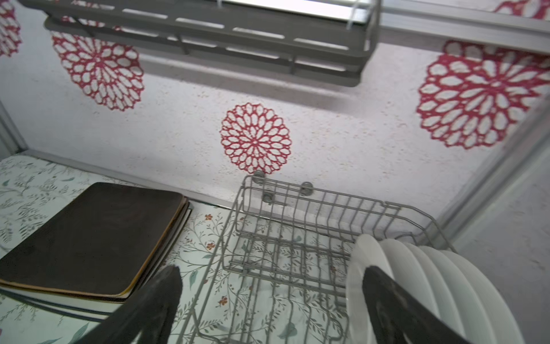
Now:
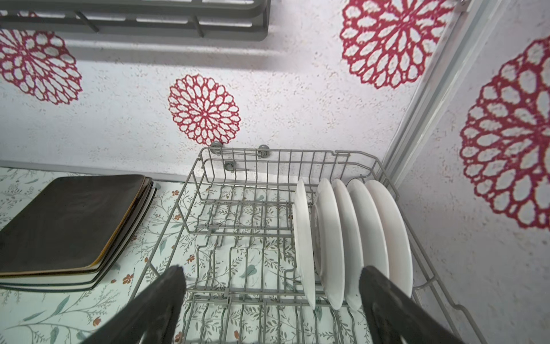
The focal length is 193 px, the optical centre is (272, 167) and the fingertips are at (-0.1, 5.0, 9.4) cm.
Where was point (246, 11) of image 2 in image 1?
[348, 57]
